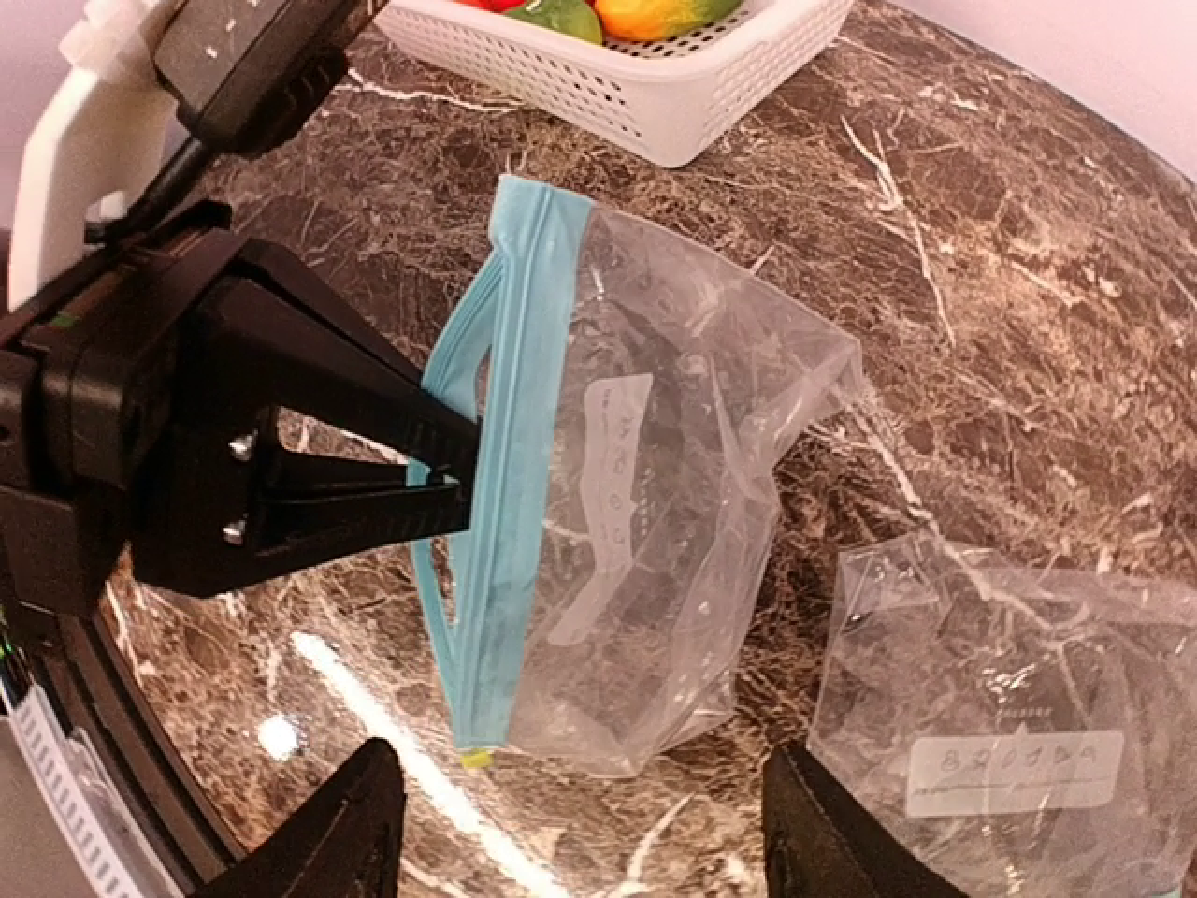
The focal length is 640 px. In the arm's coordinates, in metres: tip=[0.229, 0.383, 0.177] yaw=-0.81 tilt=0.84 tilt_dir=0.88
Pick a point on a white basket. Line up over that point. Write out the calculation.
White basket: at (663, 98)
Spot straight below the gripper: (642, 727)
Error right in the picture ≈ 0.027 m
Error up in the picture ≈ 0.262 m
Picture right, in the arm's axes = (cos(yaw), sin(yaw)) = (cos(-0.81), sin(-0.81)) = (0.689, -0.724)
Picture up, in the arm's axes = (-sin(yaw), cos(yaw)) = (0.724, 0.689)
Move = error right × picture right + error up × picture up = 0.027 × (0.689, -0.724) + 0.262 × (0.724, 0.689) = (0.208, 0.161) m
Target = tip + move = (0.229, 0.383) + (0.208, 0.161) = (0.437, 0.544) m
Length of the move = √(0.208² + 0.161²) = 0.263 m
Lined up already (within 0.02 m)? 0.263 ≥ 0.02, so no
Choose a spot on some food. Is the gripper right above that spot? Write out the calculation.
Food: at (633, 23)
Spot straight below the gripper: (642, 727)
Error right in the picture ≈ 0.018 m
Error up in the picture ≈ 0.402 m
Picture right, in the arm's axes = (cos(yaw), sin(yaw)) = (cos(-0.81), sin(-0.81)) = (0.689, -0.724)
Picture up, in the arm's axes = (-sin(yaw), cos(yaw)) = (0.724, 0.689)
Move = error right × picture right + error up × picture up = 0.018 × (0.689, -0.724) + 0.402 × (0.724, 0.689) = (0.303, 0.264) m
Target = tip + move = (0.229, 0.383) + (0.303, 0.264) = (0.532, 0.647) m
Length of the move = √(0.303² + 0.264²) = 0.402 m
Lined up (within 0.02 m)? 0.402 ≥ 0.02, so no
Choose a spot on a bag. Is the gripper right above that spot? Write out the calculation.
Bag: at (1007, 709)
Spot straight below the gripper: (642, 727)
Error right in the picture ≈ 0.159 m
Error up in the picture ≈ -0.010 m, after correcting for the viewing angle (in raw pixels, the point is above the landing spot)
Picture right, in the arm's axes = (cos(yaw), sin(yaw)) = (cos(-0.81), sin(-0.81)) = (0.689, -0.724)
Picture up, in the arm's axes = (-sin(yaw), cos(yaw)) = (0.724, 0.689)
Move = error right × picture right + error up × picture up = 0.159 × (0.689, -0.724) + (-0.010) × (0.724, 0.689) = (0.102, -0.122) m
Target = tip + move = (0.229, 0.383) + (0.102, -0.122) = (0.331, 0.261) m
Length of the move = √(0.102² + (-0.122)²) = 0.159 m
Lined up (within 0.02 m)? 0.159 ≥ 0.02, so no
